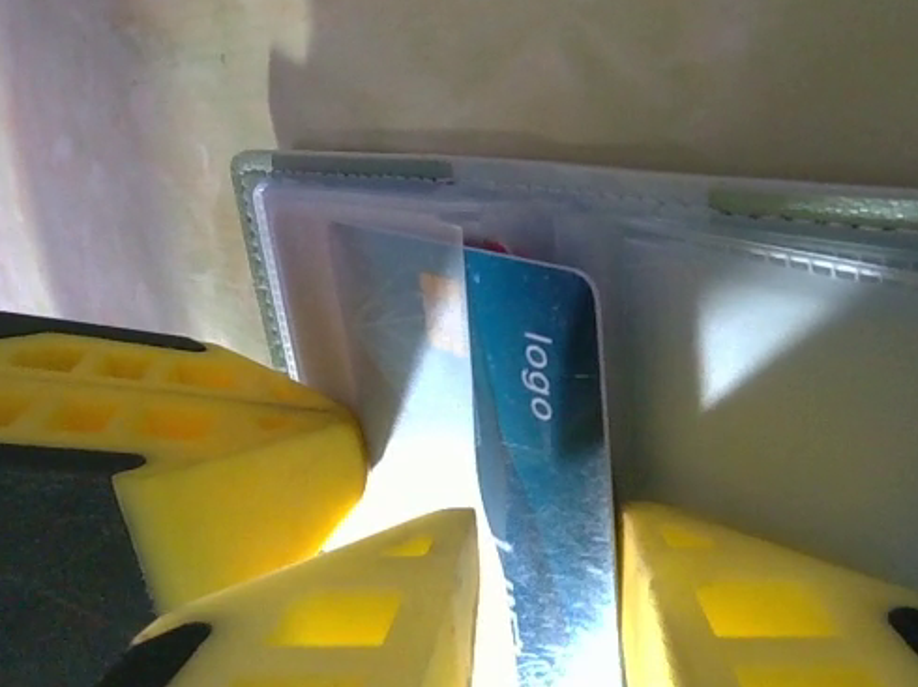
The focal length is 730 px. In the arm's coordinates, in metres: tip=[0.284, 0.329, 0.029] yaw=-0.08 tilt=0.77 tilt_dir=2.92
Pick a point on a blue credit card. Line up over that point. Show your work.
Blue credit card: pixel (538, 384)
Spot straight below the gripper: (554, 534)
Offset right in the picture ≈ -0.001 m
Offset up in the picture ≈ 0.022 m
Picture right, in the arm's axes = (cos(yaw), sin(yaw)) = (cos(-0.08), sin(-0.08)) = (0.997, -0.080)
Picture up, in the arm's axes = (-sin(yaw), cos(yaw)) = (0.080, 0.997)
Move = offset right · picture right + offset up · picture up = -0.001 · (0.997, -0.080) + 0.022 · (0.080, 0.997) = (0.001, 0.022) m
New position = tip + move = (0.284, 0.329) + (0.001, 0.022) = (0.285, 0.351) m
Length of the move = √(0.001² + 0.022²) = 0.022 m
Lined up before the move (within 0.02 m)? 0.022 ≥ 0.02, so no
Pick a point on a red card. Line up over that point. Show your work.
Red card: pixel (491, 246)
Spot straight below the gripper: (554, 534)
Offset right in the picture ≈ -0.010 m
Offset up in the picture ≈ 0.037 m
Picture right, in the arm's axes = (cos(yaw), sin(yaw)) = (cos(-0.08), sin(-0.08)) = (0.997, -0.080)
Picture up, in the arm's axes = (-sin(yaw), cos(yaw)) = (0.080, 0.997)
Move = offset right · picture right + offset up · picture up = -0.010 · (0.997, -0.080) + 0.037 · (0.080, 0.997) = (-0.007, 0.038) m
New position = tip + move = (0.284, 0.329) + (-0.007, 0.038) = (0.277, 0.367) m
Length of the move = √((-0.007)² + 0.038²) = 0.039 m
Lined up before the move (within 0.02 m)? 0.039 ≥ 0.02, so no
